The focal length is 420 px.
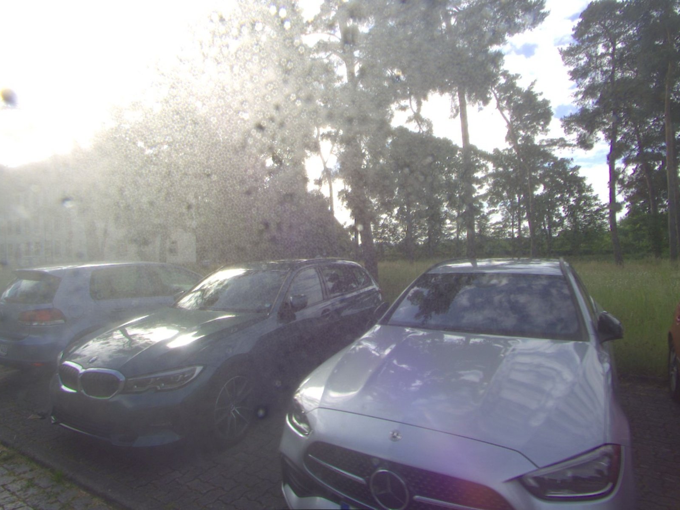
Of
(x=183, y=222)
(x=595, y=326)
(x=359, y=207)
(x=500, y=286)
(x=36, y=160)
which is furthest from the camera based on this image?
(x=183, y=222)

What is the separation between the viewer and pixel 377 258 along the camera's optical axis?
47.4 feet

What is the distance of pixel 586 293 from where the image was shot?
3.42 meters

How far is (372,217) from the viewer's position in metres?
11.7

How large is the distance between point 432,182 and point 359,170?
3457 mm

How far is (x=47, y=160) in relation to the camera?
1992 centimetres

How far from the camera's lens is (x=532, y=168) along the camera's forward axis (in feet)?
166

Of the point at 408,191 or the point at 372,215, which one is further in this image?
the point at 408,191

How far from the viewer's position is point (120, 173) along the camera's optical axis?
28.3 m

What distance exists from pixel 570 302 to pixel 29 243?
247 feet

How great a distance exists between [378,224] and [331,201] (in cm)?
268

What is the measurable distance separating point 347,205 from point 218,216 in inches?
649

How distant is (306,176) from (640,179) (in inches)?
1440

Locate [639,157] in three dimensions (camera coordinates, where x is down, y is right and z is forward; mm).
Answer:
(-8457, 26862, 38764)

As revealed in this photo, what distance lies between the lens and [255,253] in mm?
24436

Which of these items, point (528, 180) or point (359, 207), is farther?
point (528, 180)

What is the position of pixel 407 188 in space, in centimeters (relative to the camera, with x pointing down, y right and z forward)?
(-742, 789, 4933)

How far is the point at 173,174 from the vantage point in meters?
24.1

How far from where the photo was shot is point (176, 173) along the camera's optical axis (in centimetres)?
2407

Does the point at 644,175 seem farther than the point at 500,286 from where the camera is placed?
Yes

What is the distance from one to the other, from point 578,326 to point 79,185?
75.2 feet

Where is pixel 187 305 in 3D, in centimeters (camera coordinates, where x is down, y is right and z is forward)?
(58, -183, 491)

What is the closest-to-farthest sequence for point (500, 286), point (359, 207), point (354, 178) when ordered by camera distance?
1. point (500, 286)
2. point (354, 178)
3. point (359, 207)
